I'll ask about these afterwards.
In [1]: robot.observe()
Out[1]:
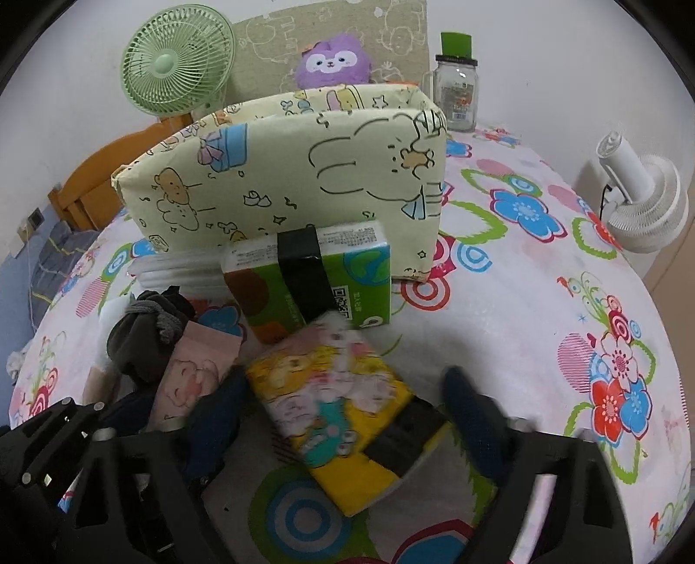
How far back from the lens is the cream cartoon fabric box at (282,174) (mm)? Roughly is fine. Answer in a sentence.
The distance from the camera to the cream cartoon fabric box at (282,174) is 108mm.

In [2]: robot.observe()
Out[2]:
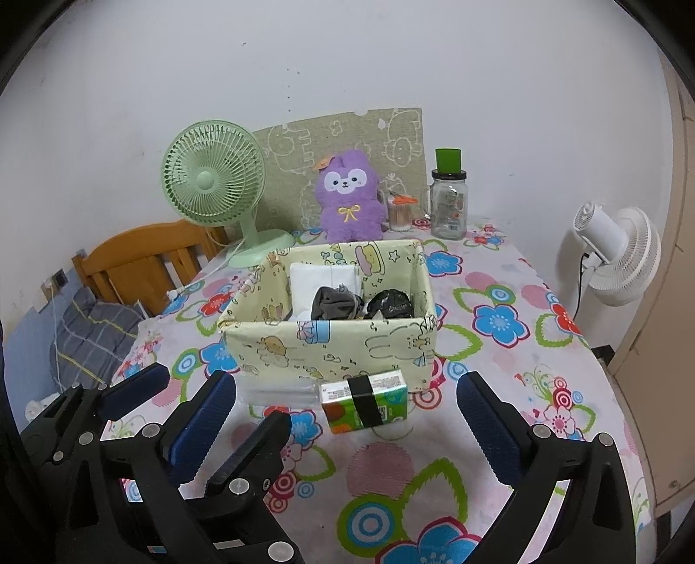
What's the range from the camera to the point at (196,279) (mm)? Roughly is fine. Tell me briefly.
The point at (196,279) sits 557mm from the camera.

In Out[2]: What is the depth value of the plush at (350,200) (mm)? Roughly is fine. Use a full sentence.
The camera's distance to the plush at (350,200) comes out to 522mm.

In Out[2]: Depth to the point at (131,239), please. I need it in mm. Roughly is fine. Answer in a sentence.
The z-distance from the camera to the point at (131,239) is 708mm.

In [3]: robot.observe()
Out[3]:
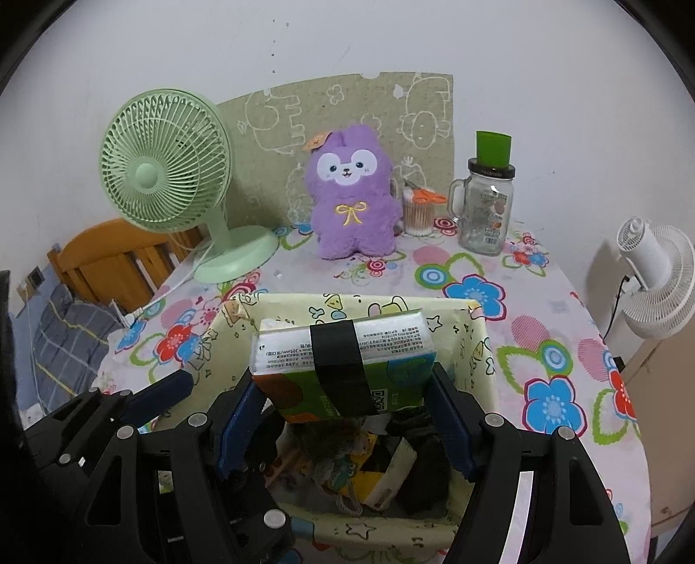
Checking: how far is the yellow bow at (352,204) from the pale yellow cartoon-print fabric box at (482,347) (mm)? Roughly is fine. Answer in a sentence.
Measured point to point, the yellow bow at (352,204) and the pale yellow cartoon-print fabric box at (482,347) are 288mm apart.

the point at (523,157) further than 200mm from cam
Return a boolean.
True

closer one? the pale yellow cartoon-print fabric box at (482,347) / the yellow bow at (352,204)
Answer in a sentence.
Comparing how far the pale yellow cartoon-print fabric box at (482,347) and the yellow bow at (352,204) are from the camera, the nearer is the pale yellow cartoon-print fabric box.

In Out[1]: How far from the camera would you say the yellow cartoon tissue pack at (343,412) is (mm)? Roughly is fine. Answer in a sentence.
The distance from the camera to the yellow cartoon tissue pack at (343,412) is 91mm.

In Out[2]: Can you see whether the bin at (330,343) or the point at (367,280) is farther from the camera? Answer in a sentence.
Between the bin at (330,343) and the point at (367,280), the greater distance from the camera belongs to the point at (367,280).

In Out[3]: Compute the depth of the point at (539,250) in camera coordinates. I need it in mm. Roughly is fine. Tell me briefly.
The point at (539,250) is at a depth of 375mm.

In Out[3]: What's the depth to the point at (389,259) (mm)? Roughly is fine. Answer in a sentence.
Looking through the camera, the point at (389,259) is about 397mm away.

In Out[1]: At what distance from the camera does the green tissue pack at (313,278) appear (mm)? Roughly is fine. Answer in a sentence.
Measured from the camera, the green tissue pack at (313,278) is 112mm away.

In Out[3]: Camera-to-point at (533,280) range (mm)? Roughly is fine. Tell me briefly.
The point at (533,280) is at a depth of 321mm.

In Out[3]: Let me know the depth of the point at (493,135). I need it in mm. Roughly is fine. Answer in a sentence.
Along the camera's viewing axis, the point at (493,135) is 274mm out.

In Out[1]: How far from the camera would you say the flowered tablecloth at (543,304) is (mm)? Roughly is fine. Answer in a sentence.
The camera is separated from the flowered tablecloth at (543,304) by 137mm.

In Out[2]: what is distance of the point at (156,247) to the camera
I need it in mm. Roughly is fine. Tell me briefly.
The point at (156,247) lies at roughly 722mm from the camera.

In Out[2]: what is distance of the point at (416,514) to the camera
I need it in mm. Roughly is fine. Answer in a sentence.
Looking through the camera, the point at (416,514) is about 154mm away.

